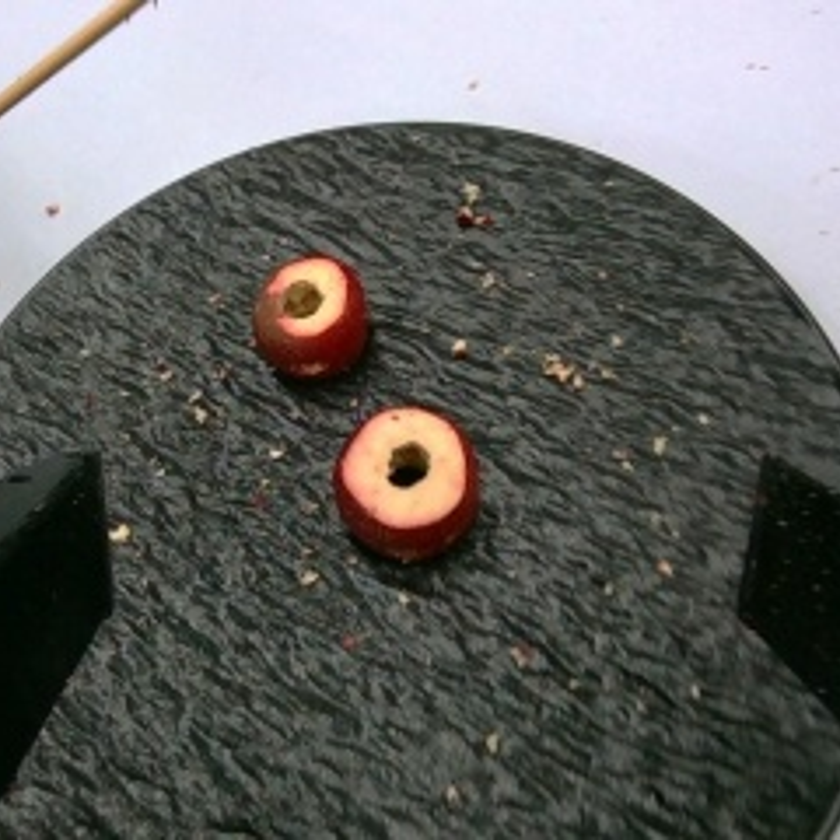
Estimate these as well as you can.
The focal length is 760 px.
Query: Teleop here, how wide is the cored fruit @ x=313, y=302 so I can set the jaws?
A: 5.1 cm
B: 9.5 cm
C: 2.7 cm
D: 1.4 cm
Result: C
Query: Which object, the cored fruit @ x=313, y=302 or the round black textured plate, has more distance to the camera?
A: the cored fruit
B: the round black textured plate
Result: A
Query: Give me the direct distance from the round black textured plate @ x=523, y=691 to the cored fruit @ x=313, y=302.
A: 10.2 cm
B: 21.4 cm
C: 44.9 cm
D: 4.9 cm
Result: A
